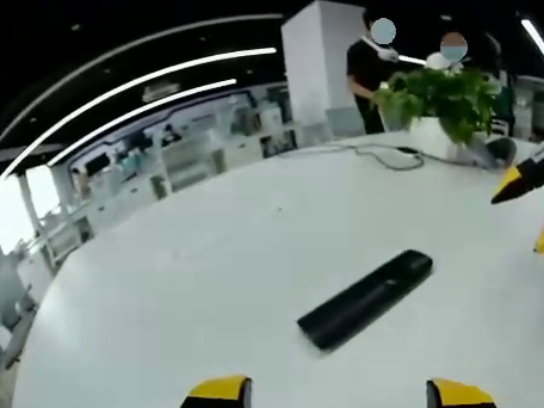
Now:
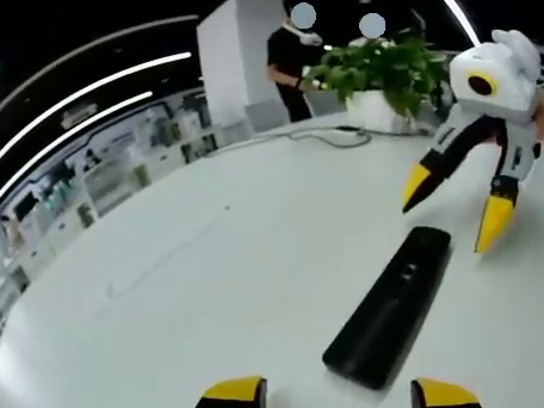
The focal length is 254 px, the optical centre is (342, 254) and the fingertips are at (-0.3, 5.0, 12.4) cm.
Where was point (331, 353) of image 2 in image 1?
[304, 320]
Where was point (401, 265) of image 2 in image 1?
[382, 279]
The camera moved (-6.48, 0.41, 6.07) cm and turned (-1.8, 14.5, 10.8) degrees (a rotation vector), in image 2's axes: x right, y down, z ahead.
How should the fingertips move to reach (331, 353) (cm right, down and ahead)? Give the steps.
Same point in image 1: (304, 320)
Lens distortion: small
Corrected for the turn = (304, 320) rotated by (1.8, -14.5, -10.8) degrees = (249, 328)
Shift in x = 249 - 331 = -82 px
Pixels from centre = 249 - 342 = -93 px
Depth = (focal length * move right - pixels from centre * move ahead) / shift = (254 * (-6.48) - (-93) * 6.07) / (-82) = (-1645.92 - (-564.51)) / (-82) = -1081.41 / (-82) = 13.2 cm
Right of the camera ~ -0.6 cm
Down from the camera ~ 5.4 cm
Offset = (right, down, depth) - fingertips = (-0.6, 5.4, 13.2) - (-0.3, 5.0, 12.4) = (-0.3, 0.4, 0.8) cm
Between the fingers? maybe
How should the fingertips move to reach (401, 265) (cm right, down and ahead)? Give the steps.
Same point in image 1: (382, 279)
Lens distortion: small
Corrected for the turn = (382, 279) rotated by (1.8, -14.5, -10.8) degrees = (321, 269)
Shift in x = 321 - 401 = -80 px
Pixels from centre = 321 - 342 = -21 px
Depth = (focal length * move right - pixels from centre * move ahead) / shift = (254 * (-6.48) - (-21) * 6.07) / (-80) = (-1645.92 - (-127.47)) / (-80) = -1518.45 / (-80) = 19.0 cm
Right of the camera = (x - centre x) * depth / focal length = (401 - 342) * 19.0 / 254 = 4.4 cm
Down from the camera = (y - centre y) * depth / focal length = (265 - 254) * 19.0 / 254 = 0.8 cm
Offset = (right, down, depth) - fingertips = (4.4, 0.8, 19.0) - (-0.3, 5.0, 12.4) = (4.7, -4.2, 6.6) cm
Between the fingers? no
